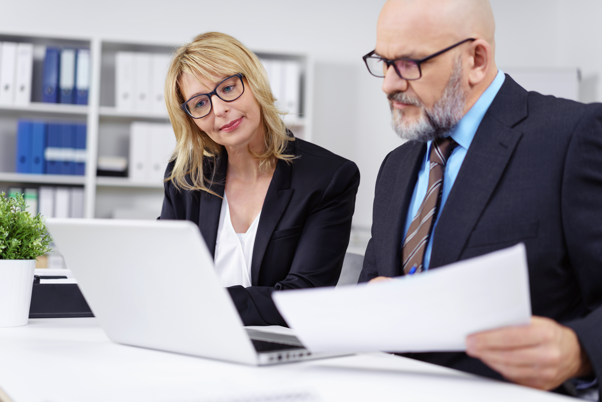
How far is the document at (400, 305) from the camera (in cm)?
114.9
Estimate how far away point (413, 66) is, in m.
1.482
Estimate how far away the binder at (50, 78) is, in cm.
524.6
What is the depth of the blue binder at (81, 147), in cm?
530.1
